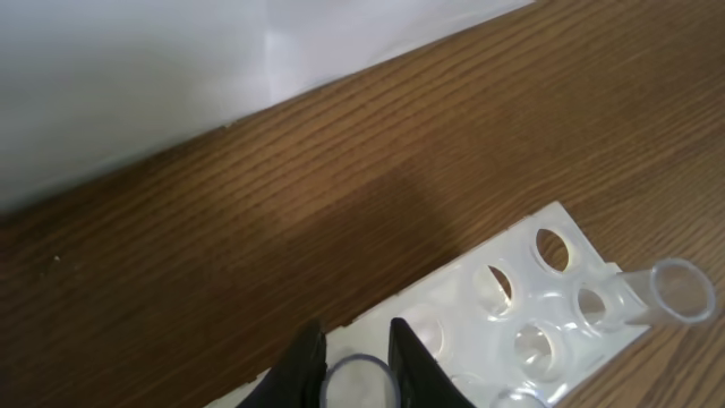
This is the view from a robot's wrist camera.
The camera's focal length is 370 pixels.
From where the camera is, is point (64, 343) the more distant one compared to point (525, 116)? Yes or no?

No.

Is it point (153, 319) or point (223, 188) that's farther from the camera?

Point (223, 188).

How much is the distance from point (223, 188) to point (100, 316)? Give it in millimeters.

92 millimetres.

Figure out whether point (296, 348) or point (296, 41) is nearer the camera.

Point (296, 348).

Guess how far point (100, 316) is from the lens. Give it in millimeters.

190 millimetres.

